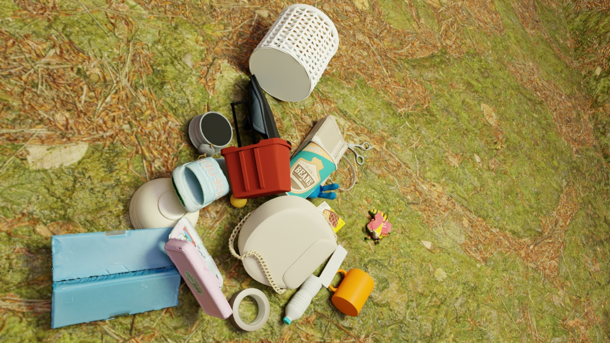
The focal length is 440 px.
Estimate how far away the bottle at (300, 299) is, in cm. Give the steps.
Opposite edges: (317, 277), (284, 323)
Actual size ≈ 14.0 cm
Size in the image = √((317 - 284)² + (323 - 277)²) = 57 px
Depth = focal length · actual size / size in the image = 440 · 14.0 / 57 = 108.1 cm
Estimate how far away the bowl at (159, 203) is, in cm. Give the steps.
Opposite edges: (129, 211), (199, 211)
Actual size ≈ 15.1 cm
Size in the image = 199 - 129 = 70 px
Depth = focal length · actual size / size in the image = 440 · 15.1 / 70 = 94.9 cm
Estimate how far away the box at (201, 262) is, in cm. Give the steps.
Opposite edges: (173, 227), (227, 318)
Actual size ≈ 21.8 cm
Size in the image = √((227 - 173)² + (318 - 227)²) = 106 px
Depth = focal length · actual size / size in the image = 440 · 21.8 / 106 = 90.5 cm
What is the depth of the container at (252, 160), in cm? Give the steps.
Opposite edges: (220, 151), (290, 151)
Actual size ≈ 15.5 cm
Size in the image = 290 - 220 = 70 px
Depth = focal length · actual size / size in the image = 440 · 15.5 / 70 = 97.4 cm
